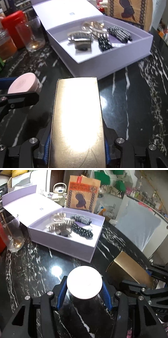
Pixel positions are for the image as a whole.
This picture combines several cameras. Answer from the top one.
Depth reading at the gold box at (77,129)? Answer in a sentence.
In this image, the depth of the gold box at (77,129) is roughly 86 mm.
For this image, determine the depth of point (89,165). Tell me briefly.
The distance between the lens and point (89,165) is 66 mm.
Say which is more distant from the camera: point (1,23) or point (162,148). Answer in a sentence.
Seen from the camera, of point (1,23) and point (162,148) the further one is point (1,23).
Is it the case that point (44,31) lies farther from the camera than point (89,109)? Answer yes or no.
yes
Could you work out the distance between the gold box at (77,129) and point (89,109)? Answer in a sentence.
The segment joining the gold box at (77,129) and point (89,109) has a length of 21 mm.
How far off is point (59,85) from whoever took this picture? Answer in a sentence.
As far as I can tell, point (59,85) is 116 mm from the camera.
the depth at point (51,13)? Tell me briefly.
The distance between the lens and point (51,13) is 344 mm.
